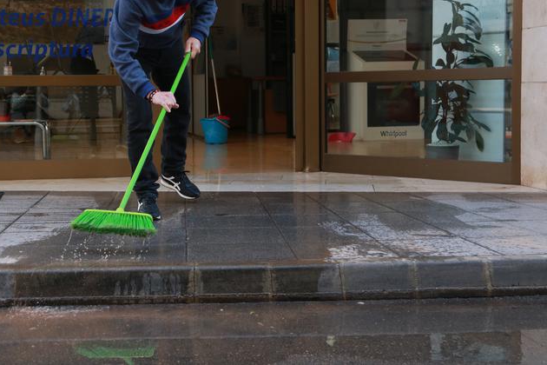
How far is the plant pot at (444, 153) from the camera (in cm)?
608.6
